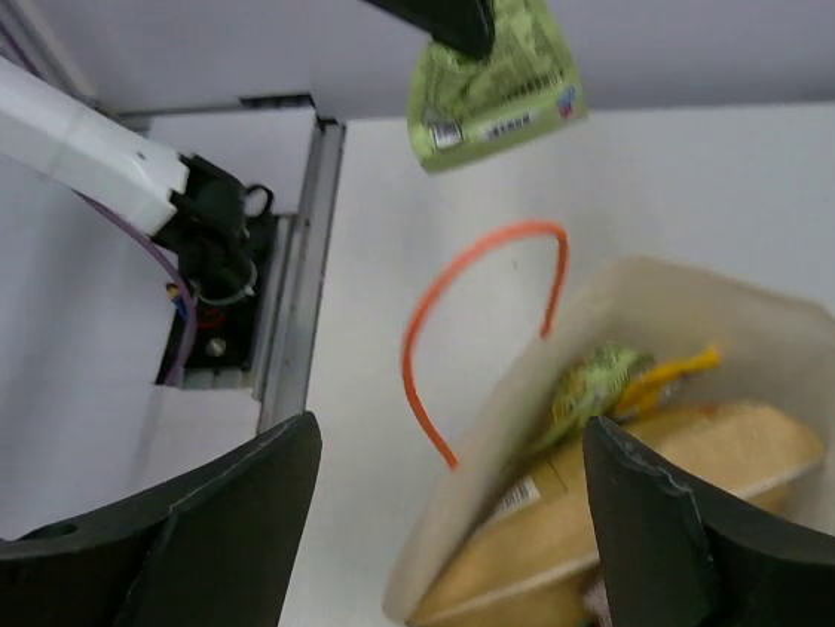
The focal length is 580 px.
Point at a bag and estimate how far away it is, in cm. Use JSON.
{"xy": [800, 360], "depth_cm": 29.8}
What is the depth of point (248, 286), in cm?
60.4
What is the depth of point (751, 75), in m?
0.77
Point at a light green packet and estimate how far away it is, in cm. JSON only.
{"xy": [473, 110], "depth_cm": 27.9}
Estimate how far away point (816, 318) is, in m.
0.28
